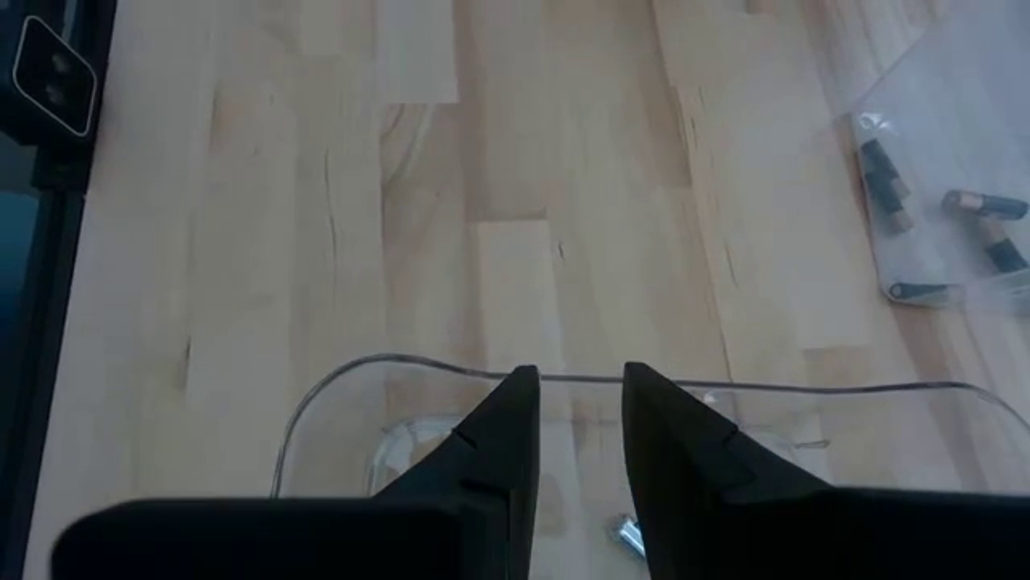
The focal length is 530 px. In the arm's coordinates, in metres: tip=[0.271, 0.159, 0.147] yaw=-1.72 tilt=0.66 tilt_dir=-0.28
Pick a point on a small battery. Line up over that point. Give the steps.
Small battery: pixel (992, 207)
Where the gripper would land: (510, 421)
Gap right in the picture ≈ 0.313 m
Gap up in the picture ≈ 0.139 m
Picture right, in the arm's axes = (cos(yaw), sin(yaw)) = (cos(-1.72), sin(-1.72)) = (-0.149, -0.989)
Picture up, in the arm's axes = (-sin(yaw), cos(yaw)) = (0.989, -0.149)
Move = gap right × picture right + gap up × picture up = 0.313 × (-0.149, -0.989) + 0.139 × (0.989, -0.149) = (0.091, -0.330) m
Goal = tip + move = (0.271, 0.159) + (0.091, -0.330) = (0.362, -0.171) m
Distance to move = √(0.091² + (-0.330)²) = 0.342 m
Lined up to begin with (within 0.02 m)? 0.342 ≥ 0.02, so no
